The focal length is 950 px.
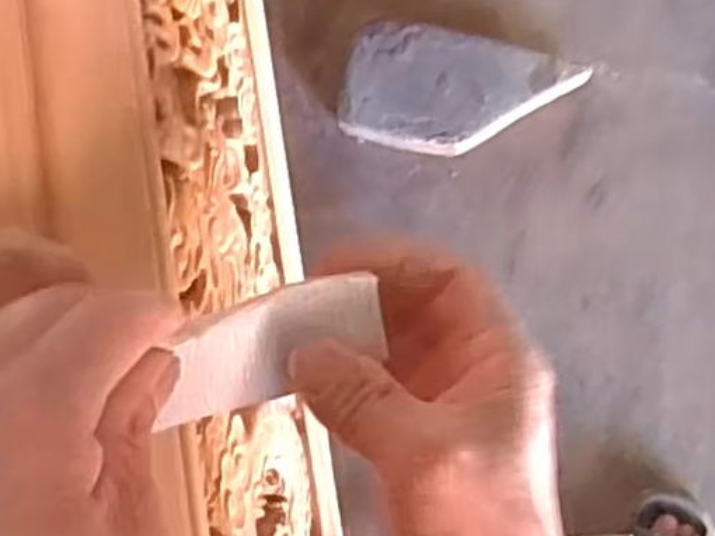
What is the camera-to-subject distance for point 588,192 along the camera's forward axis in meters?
1.18

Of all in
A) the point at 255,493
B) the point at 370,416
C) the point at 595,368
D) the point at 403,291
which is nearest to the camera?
the point at 370,416

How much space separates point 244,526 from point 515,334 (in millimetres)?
158

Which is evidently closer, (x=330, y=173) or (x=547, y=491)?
(x=547, y=491)

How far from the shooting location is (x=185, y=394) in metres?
0.31

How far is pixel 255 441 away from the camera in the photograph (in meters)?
0.43

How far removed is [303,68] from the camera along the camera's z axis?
120.7 centimetres

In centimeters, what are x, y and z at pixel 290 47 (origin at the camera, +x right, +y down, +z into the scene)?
(-8.3, -27.7, 118.8)

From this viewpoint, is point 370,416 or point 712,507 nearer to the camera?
point 370,416

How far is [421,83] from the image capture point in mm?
1142

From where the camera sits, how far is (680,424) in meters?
1.15

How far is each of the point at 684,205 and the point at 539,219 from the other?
0.618 feet

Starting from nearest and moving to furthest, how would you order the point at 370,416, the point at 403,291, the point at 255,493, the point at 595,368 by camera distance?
the point at 370,416, the point at 403,291, the point at 255,493, the point at 595,368

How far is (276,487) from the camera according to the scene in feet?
1.46

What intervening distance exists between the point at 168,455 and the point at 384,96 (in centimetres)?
83.2

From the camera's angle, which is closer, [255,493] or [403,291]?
[403,291]

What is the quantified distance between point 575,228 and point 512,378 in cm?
89.2

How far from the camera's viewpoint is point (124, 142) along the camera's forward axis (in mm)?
370

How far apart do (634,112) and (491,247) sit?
24.4cm

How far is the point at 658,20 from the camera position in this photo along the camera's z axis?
1.18 m

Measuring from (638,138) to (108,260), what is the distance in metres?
0.93

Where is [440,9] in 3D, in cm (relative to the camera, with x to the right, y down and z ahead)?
(10.8, -33.5, 121.2)

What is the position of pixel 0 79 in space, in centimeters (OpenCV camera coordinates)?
(-11.5, -6.1, 31.4)
